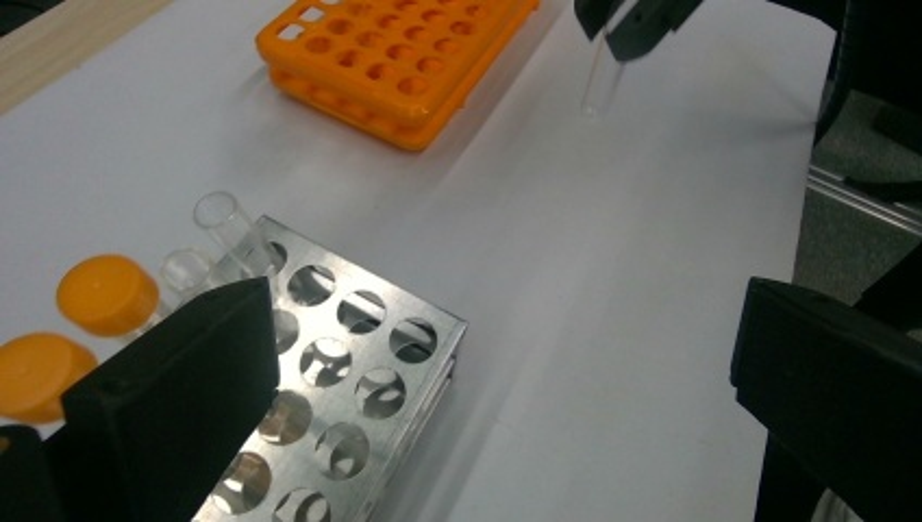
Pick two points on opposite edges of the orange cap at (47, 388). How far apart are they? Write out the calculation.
Actual size ~ 2.1 cm
Edge pixels: (47, 333), (47, 420)
Apparent size = 420 - 333 = 87 px
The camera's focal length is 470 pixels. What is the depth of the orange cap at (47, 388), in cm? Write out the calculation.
Depth = focal length * actual size / apparent size = 470 * 2.1 / 87 = 11.3 cm
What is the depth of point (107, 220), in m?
0.275
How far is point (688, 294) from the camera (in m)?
0.289
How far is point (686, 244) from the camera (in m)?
0.307
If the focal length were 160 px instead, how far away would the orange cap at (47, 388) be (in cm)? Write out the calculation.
Depth = focal length * actual size / apparent size = 160 * 2.1 / 87 = 3.9 cm
